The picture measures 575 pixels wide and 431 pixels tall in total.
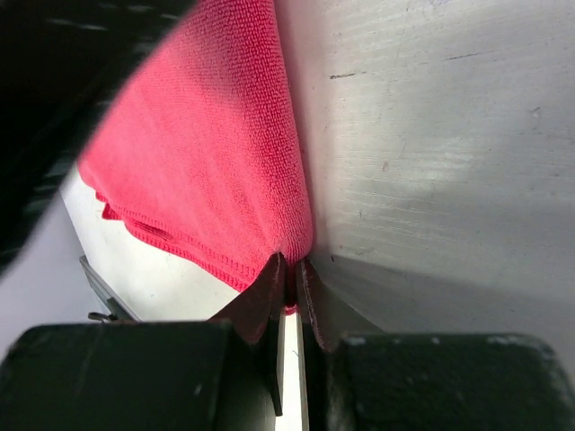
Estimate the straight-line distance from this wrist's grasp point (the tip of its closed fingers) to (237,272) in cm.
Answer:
4.2

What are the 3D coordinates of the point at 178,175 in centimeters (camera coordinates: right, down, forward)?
(-6.2, -2.4, 18.9)

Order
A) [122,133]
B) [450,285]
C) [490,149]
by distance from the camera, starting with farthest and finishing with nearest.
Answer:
[122,133] → [450,285] → [490,149]

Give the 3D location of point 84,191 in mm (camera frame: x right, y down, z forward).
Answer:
(-282, -39, 469)

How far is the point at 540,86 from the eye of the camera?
0.232 ft

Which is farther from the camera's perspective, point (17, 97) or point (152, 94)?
point (152, 94)

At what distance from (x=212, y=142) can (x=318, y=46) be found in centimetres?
6.3

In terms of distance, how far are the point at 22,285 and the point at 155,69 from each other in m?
0.715

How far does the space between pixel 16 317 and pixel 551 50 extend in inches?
34.33

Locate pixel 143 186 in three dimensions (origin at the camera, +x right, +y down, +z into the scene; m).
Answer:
(-0.101, -0.023, 0.234)

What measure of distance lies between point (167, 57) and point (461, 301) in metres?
0.144

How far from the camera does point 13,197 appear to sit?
0.061 meters

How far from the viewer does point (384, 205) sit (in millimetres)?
110

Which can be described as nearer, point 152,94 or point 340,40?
point 340,40

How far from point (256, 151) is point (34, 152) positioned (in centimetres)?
7.3

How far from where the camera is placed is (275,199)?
0.433 feet

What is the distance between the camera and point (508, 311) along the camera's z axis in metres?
0.092

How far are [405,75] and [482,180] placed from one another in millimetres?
33

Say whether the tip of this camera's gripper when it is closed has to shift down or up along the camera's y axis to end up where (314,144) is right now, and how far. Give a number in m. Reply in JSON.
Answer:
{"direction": "up", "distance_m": 0.045}

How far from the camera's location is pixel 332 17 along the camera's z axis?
10.0cm

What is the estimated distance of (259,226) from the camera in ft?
0.488

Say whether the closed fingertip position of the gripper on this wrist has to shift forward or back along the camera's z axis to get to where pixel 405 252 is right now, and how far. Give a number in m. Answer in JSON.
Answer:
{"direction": "back", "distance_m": 0.039}

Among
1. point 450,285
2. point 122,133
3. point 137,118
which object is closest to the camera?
point 450,285

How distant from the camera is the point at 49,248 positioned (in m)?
0.689

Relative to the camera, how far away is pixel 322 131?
0.389 feet

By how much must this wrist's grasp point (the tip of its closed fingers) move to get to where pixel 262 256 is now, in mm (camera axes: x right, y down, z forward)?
(-13, -2, 8)

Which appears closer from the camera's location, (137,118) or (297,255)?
(297,255)
